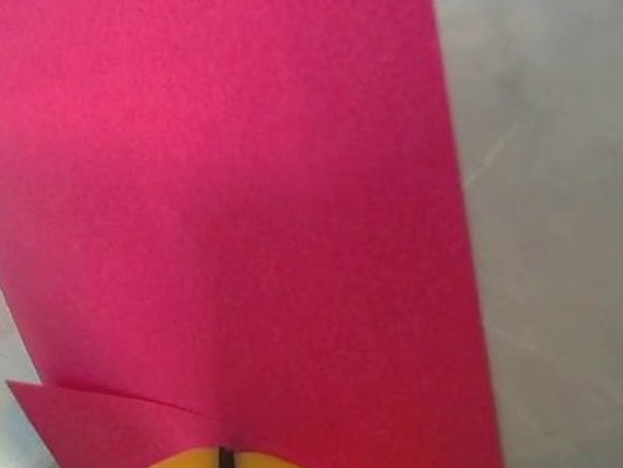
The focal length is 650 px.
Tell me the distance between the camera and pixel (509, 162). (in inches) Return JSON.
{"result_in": 2.0}

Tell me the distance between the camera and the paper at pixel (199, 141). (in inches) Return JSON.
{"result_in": 2.7}

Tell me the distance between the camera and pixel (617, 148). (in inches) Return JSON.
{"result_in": 1.8}

